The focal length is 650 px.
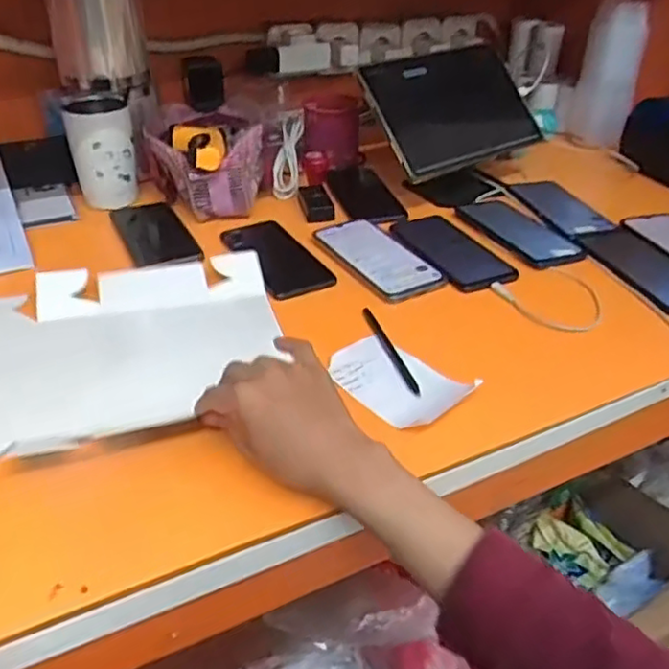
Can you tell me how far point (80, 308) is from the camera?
641 millimetres

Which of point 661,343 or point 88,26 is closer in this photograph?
point 661,343

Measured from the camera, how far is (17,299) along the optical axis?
645mm

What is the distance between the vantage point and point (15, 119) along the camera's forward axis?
0.89 meters

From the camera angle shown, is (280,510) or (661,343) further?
(661,343)

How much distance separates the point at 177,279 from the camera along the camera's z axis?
0.69 metres

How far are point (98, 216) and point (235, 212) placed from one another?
0.18m

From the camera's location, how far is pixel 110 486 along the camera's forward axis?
0.45 m

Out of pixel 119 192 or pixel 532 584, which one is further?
pixel 119 192

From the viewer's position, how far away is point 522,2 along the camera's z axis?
114.8cm

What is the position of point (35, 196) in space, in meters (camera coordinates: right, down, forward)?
(-0.399, -0.184, 0.861)

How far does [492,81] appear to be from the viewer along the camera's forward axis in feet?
2.92

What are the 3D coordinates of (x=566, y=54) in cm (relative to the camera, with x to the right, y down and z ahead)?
(40.0, -48.3, 111.3)

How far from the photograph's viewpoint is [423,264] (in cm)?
70.3

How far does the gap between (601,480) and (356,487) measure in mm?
744

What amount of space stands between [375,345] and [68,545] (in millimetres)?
301

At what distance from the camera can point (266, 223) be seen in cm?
81.0

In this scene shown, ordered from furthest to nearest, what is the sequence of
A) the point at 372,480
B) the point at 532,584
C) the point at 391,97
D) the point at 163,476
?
the point at 391,97, the point at 163,476, the point at 372,480, the point at 532,584

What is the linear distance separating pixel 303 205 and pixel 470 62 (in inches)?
12.00

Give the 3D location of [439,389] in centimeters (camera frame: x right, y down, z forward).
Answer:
(8.6, 4.5, 53.4)

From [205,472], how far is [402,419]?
0.16 m

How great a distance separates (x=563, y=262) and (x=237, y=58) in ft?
1.94

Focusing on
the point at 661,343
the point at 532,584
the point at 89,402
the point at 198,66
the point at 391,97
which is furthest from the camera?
the point at 198,66
